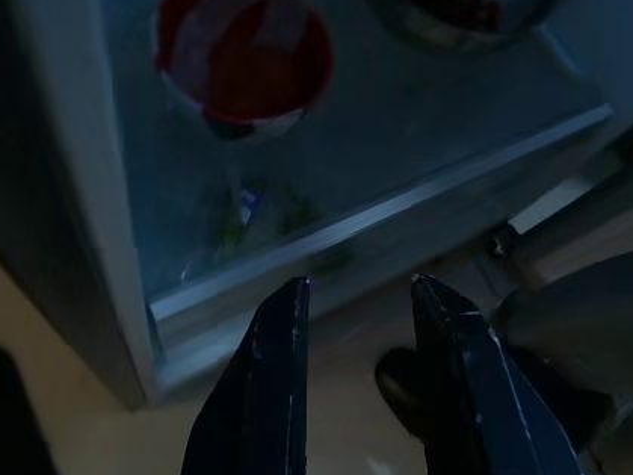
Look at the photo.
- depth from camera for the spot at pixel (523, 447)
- around 7.0 centimetres
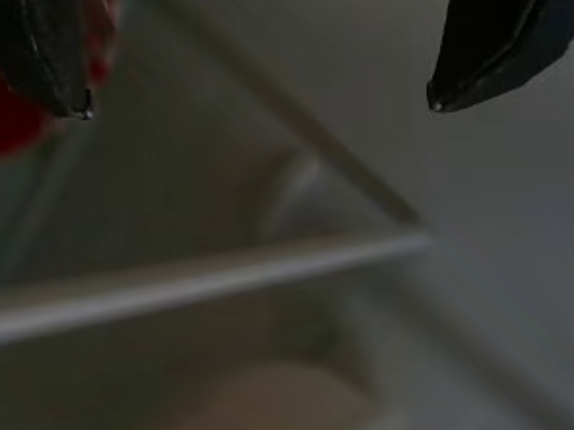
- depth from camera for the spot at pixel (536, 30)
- around 8.5 centimetres
